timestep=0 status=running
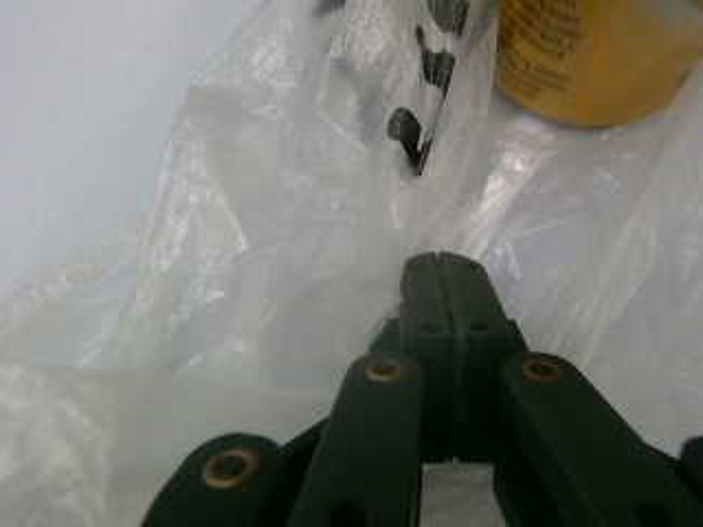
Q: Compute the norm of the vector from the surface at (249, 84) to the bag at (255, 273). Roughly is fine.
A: roughly 6 centimeters
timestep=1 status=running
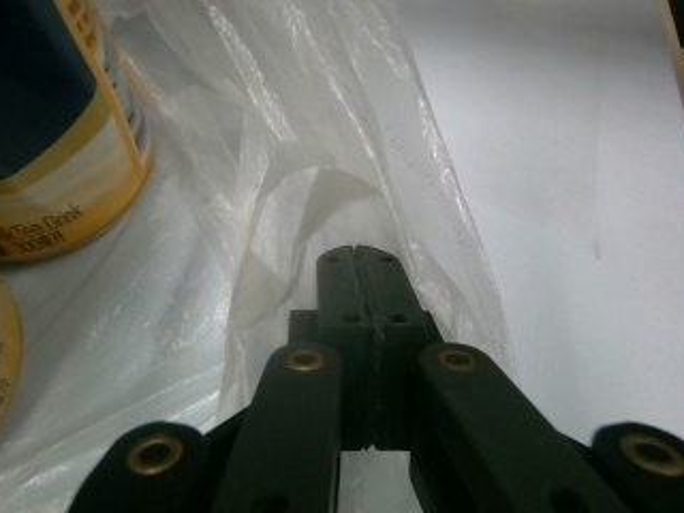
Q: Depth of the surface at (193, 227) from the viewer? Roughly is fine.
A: roughly 12 centimeters
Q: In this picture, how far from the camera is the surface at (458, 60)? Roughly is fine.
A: roughly 18 centimeters
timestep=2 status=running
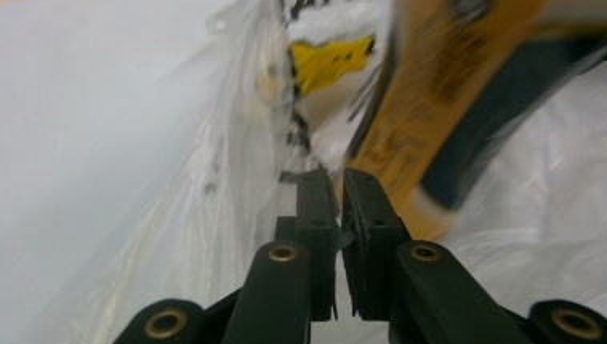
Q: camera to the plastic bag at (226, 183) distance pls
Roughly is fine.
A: roughly 18 centimeters
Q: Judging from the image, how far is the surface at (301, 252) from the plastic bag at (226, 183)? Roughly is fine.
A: roughly 12 centimeters
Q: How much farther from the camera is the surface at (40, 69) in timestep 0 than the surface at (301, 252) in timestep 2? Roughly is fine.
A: 10 centimeters
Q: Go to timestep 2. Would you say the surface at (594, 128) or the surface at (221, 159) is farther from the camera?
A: the surface at (594, 128)
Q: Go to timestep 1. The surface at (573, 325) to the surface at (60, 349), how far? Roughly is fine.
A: roughly 13 centimeters
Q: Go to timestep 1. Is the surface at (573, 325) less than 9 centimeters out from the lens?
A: nope
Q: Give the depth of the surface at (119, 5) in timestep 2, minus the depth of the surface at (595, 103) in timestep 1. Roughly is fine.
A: 10 centimeters
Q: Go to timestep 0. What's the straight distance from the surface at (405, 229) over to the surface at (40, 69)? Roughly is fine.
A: roughly 14 centimeters
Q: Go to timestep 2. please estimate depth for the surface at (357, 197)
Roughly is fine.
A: roughly 9 centimeters
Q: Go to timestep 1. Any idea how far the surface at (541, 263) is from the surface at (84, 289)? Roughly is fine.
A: roughly 12 centimeters
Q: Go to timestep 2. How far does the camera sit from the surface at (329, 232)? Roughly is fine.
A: roughly 8 centimeters
